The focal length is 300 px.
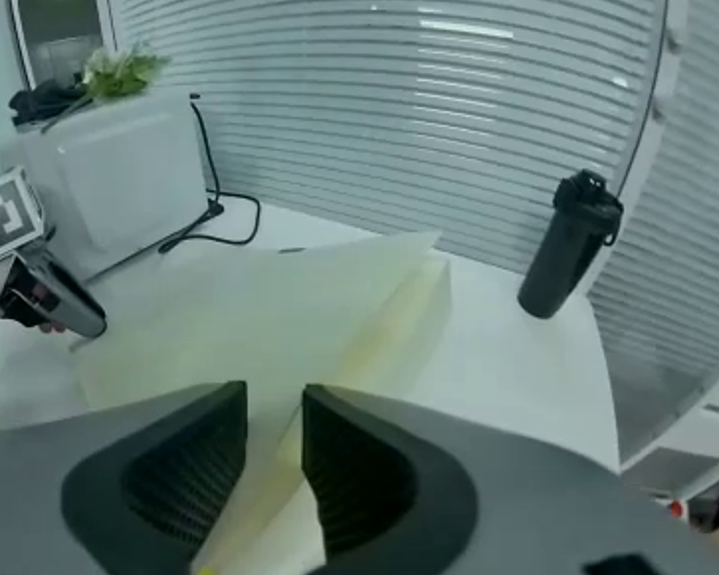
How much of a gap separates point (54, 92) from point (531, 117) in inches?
28.63

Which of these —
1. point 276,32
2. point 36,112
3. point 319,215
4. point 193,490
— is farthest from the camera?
point 319,215

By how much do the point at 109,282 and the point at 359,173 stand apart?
474mm

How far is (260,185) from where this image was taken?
59.8cm

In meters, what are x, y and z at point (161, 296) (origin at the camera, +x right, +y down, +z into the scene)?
(-0.287, 0.021, 0.379)

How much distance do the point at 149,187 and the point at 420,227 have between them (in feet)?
1.558

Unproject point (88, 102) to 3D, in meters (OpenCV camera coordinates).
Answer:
(-0.403, -0.280, 0.278)

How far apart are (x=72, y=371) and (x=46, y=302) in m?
0.132

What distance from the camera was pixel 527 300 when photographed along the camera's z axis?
46.5 centimetres

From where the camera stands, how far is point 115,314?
13.15 inches

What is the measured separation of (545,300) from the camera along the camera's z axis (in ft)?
1.450

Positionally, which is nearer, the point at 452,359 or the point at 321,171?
the point at 452,359

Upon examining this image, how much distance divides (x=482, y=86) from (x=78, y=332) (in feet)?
1.965

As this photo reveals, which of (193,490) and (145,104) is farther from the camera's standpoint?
(145,104)

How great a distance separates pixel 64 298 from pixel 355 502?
0.297 metres

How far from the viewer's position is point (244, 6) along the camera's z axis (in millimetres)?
367

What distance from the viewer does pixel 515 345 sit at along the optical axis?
41.5 cm

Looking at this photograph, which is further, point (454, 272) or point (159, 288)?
point (454, 272)

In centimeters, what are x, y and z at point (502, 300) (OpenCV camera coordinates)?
(22.5, 2.4, 48.0)

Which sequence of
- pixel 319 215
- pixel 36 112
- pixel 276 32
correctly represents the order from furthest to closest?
1. pixel 319 215
2. pixel 276 32
3. pixel 36 112

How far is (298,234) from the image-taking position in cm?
53.7

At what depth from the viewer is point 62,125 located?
0.720ft

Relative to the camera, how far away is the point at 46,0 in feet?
2.560
